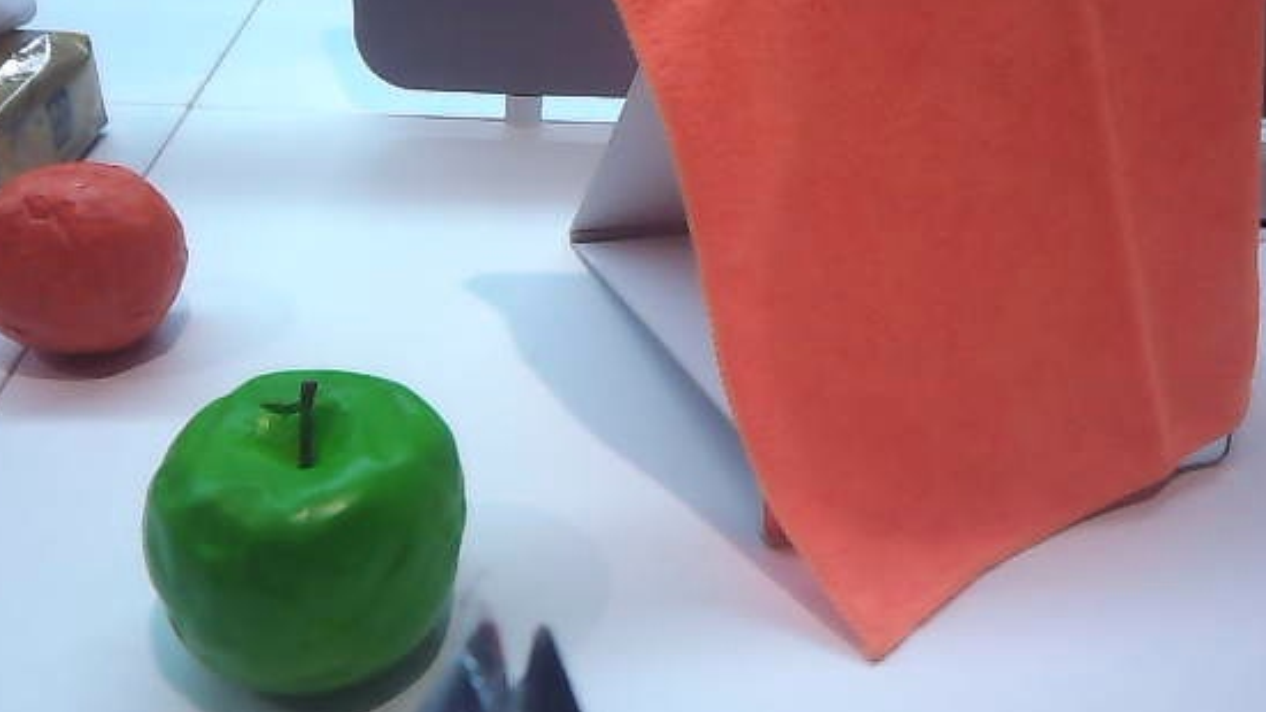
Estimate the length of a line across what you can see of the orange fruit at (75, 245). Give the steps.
Real span ≈ 7.1 cm
Edge pixels: (75, 161), (75, 357)
Span in the image = 357 - 161 = 196 px
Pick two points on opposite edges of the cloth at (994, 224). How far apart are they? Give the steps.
Real span ≈ 27.5 cm
Edge pixels: (586, 204), (1258, 238)
Span in the image = sqrt((1258 - 586)^2 + (238 - 204)^2) = 673 px
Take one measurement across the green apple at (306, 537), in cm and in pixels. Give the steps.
Real span ≈ 7.8 cm
Edge pixels: (143, 510), (458, 564)
Span in the image = sqrt((458 - 143)^2 + (564 - 510)^2) = 320 px
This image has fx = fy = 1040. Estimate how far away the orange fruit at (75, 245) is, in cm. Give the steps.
Depth = focal length * real span / span in the image = 1040 * 7.1 / 196 = 37.7 cm
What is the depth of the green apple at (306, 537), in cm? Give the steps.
Depth = focal length * real span / span in the image = 1040 * 7.8 / 320 = 25.4 cm
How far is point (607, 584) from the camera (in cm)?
31.9
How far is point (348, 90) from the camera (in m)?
0.68
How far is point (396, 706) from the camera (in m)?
0.28
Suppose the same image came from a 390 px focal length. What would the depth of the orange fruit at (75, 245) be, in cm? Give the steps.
Depth = focal length * real span / span in the image = 390 * 7.1 / 196 = 14.1 cm
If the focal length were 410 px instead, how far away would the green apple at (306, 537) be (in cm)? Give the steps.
Depth = focal length * real span / span in the image = 410 * 7.8 / 320 = 10.0 cm
